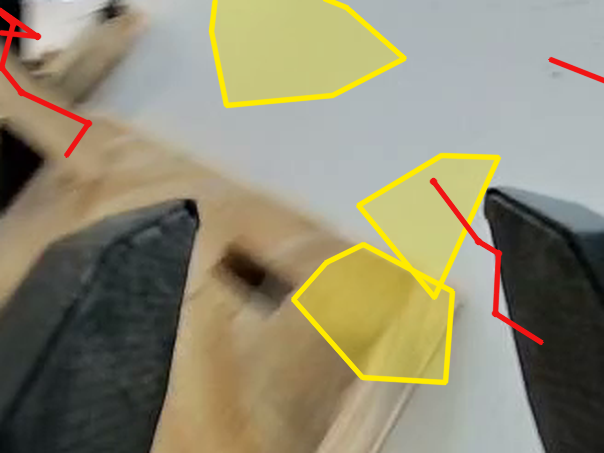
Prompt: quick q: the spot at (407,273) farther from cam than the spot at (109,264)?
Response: yes

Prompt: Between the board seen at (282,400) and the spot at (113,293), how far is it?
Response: The spot at (113,293) and the board seen at (282,400) sit about 123 millimetres from each other.

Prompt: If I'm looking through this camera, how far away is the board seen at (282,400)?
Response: Along the camera's viewing axis, the board seen at (282,400) is 181 millimetres out.

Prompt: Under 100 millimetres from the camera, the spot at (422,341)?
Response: no

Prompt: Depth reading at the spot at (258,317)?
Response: The spot at (258,317) has a depth from the camera of 202 millimetres.

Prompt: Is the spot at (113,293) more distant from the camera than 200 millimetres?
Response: no

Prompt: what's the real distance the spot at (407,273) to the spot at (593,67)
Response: The 3D distance between the spot at (407,273) and the spot at (593,67) comes to 93 millimetres.

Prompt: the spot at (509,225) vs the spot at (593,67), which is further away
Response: Between the spot at (593,67) and the spot at (509,225), the one that lies farther from the camera is the spot at (593,67).

